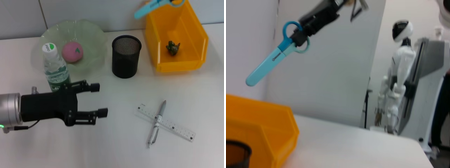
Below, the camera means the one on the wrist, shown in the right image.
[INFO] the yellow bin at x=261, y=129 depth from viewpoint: 38.4 centimetres
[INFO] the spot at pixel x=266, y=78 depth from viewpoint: 87.4 centimetres
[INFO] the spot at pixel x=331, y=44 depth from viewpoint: 83.9 centimetres
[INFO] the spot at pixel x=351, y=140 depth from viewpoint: 68.7 centimetres
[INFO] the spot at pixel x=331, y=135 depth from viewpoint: 70.0 centimetres
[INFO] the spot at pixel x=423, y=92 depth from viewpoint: 198.1 centimetres
